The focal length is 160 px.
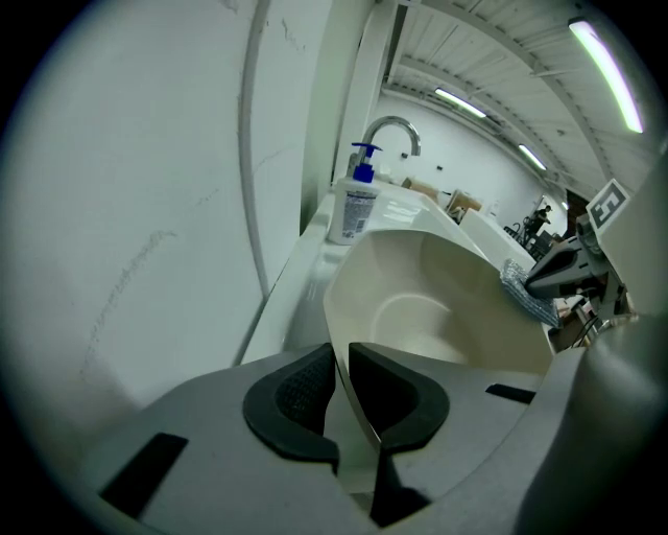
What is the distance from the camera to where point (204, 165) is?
0.153 feet

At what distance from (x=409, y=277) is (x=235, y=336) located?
0.763 feet

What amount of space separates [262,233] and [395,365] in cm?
12.0

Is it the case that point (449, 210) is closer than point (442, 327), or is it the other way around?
point (442, 327)

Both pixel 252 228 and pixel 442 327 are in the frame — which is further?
pixel 442 327

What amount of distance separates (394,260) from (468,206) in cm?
490.8

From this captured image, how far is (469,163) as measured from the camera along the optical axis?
123.31 inches

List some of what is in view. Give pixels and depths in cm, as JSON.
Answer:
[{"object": "pan", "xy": [438, 304], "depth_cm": 22.9}]

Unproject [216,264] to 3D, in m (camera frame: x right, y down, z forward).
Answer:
(-0.066, -0.001, 0.073)

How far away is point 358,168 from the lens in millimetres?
213

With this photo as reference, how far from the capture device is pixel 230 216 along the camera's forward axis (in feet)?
0.250

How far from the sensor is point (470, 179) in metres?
3.358

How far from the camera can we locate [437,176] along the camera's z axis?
3.573m

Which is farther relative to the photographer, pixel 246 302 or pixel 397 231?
pixel 397 231

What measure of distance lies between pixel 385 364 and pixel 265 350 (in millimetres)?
87

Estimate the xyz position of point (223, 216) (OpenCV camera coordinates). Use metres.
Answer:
(-0.061, -0.027, 0.071)

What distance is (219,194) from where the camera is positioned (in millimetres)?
64

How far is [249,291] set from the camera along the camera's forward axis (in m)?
0.114
